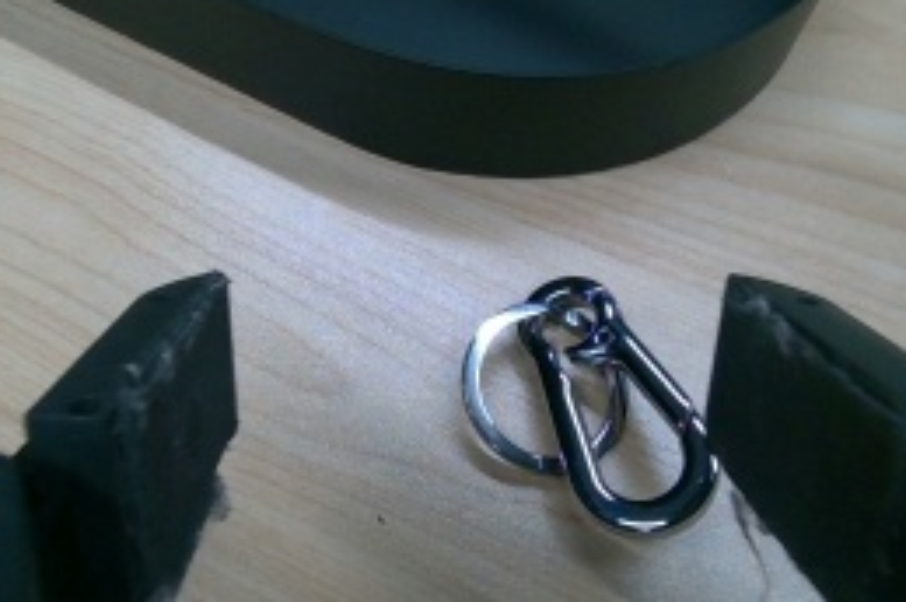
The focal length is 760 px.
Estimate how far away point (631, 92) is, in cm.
13.9
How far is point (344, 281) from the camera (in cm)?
14.8
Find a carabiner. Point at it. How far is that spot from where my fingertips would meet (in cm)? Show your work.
Where the fingertips would meet: at (471, 341), depth ≈ 11.2 cm
Carabiner: at (610, 348), depth ≈ 13.6 cm
Ahead = object depth - fingertip depth = 13.6 - 11.2 = 2.4 cm
Right of the fingertips ≈ 2.7 cm
Down from the fingertips ≈ 0.3 cm
Total distance = √(ahead² + right² + down²) = √(2.4² + 2.7² + 0.3²) = 3.6 cm
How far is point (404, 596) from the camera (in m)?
0.120
